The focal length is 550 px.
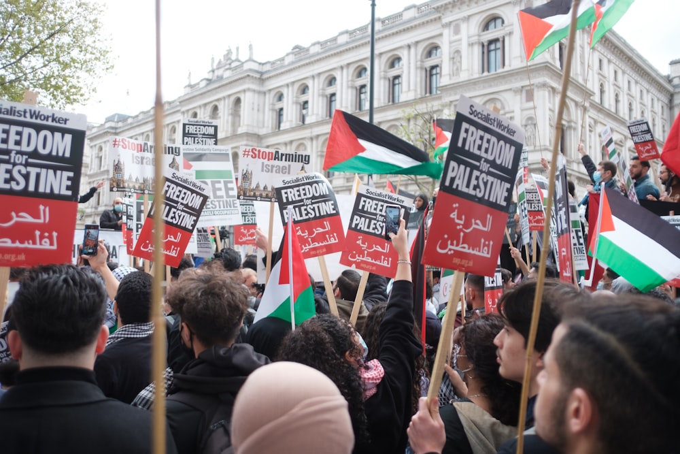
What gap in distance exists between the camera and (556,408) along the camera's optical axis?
4.12 ft

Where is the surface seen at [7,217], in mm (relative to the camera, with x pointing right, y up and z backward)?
(-1522, 44, -2523)

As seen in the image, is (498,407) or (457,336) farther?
(457,336)

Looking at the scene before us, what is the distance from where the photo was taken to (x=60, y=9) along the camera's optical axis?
1291 cm

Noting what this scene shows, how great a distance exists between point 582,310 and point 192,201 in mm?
4097

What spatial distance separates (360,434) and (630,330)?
4.22 ft

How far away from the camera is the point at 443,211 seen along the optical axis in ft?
7.93

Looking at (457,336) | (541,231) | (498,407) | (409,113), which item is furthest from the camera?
(409,113)

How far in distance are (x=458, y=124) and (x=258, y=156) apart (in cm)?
385

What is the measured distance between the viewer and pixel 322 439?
116 centimetres

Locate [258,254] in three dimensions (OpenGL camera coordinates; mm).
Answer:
(-748, -250, -5070)

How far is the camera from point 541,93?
2908cm

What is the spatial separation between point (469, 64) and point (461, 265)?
31844 millimetres

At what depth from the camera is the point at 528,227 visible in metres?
7.36

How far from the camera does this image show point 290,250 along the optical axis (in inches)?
142

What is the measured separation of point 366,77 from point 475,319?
125 feet

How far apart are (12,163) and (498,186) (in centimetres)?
229

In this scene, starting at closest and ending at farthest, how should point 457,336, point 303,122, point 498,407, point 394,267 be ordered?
1. point 498,407
2. point 457,336
3. point 394,267
4. point 303,122

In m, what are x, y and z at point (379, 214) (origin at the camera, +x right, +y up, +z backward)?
(0.33, 0.10, -4.71)

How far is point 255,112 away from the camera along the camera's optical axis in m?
46.0

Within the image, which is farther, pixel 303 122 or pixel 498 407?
pixel 303 122

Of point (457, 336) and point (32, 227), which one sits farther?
point (457, 336)

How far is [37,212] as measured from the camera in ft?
8.50
